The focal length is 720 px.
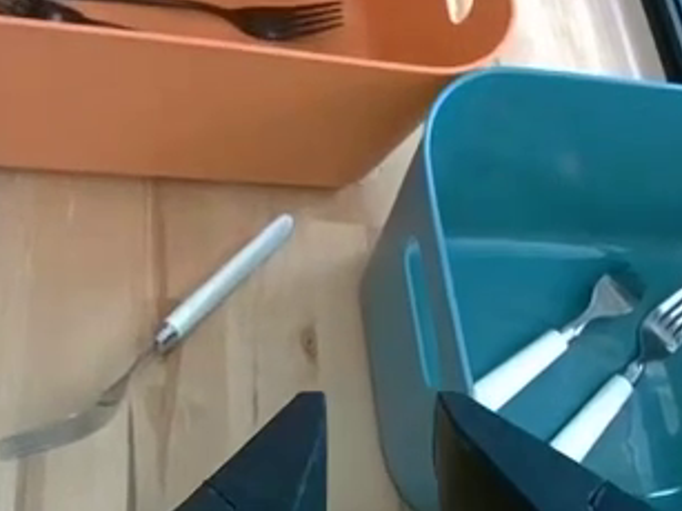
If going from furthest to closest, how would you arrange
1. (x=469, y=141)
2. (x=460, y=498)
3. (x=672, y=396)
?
(x=672, y=396)
(x=469, y=141)
(x=460, y=498)

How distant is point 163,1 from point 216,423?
231 mm

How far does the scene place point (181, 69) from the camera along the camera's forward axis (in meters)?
0.266

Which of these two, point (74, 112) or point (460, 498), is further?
point (74, 112)

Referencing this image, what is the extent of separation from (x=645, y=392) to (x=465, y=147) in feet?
0.571

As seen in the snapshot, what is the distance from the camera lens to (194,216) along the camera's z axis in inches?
14.01

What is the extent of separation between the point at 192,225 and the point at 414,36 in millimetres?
154

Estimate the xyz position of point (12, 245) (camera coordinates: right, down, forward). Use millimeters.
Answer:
(-147, -4, 321)

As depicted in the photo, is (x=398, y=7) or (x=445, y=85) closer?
(x=445, y=85)

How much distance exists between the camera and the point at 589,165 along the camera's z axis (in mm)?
359

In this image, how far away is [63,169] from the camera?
33.8cm

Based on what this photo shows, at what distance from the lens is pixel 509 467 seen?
0.079 meters

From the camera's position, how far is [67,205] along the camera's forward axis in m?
0.338

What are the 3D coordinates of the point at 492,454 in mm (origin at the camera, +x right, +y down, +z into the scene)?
(17, 23, 83)

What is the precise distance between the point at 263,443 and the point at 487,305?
1.013 ft

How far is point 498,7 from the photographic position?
0.322 m

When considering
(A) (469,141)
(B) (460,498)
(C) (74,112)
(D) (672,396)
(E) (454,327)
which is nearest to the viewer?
(B) (460,498)

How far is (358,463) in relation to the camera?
0.325m

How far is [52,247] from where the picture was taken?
326 millimetres

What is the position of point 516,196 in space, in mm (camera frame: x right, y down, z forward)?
(89, -29, 371)

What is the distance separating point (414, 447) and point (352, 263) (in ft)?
0.376

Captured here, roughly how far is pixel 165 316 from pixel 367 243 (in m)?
0.113

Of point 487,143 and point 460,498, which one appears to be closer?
point 460,498
